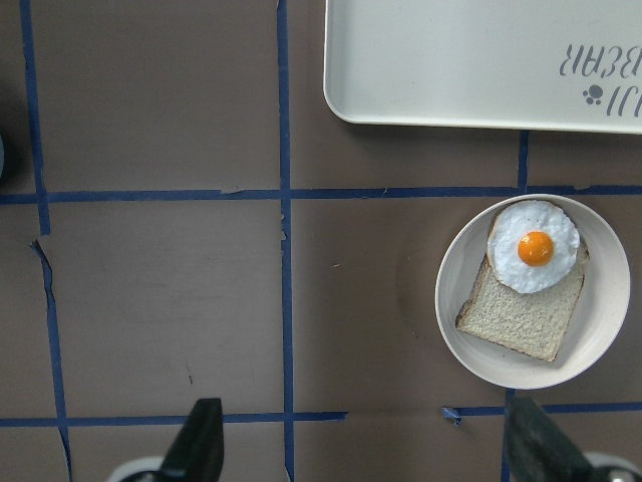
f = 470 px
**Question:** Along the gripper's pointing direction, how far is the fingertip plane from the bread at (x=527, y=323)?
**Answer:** around 12.1 inches

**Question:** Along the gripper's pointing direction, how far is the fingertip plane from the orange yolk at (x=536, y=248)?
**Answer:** around 11.4 inches

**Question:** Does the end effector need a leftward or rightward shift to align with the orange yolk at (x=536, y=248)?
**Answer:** right

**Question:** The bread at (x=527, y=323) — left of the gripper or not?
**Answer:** no

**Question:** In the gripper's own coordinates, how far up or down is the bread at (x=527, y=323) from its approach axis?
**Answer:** 2.3 inches down

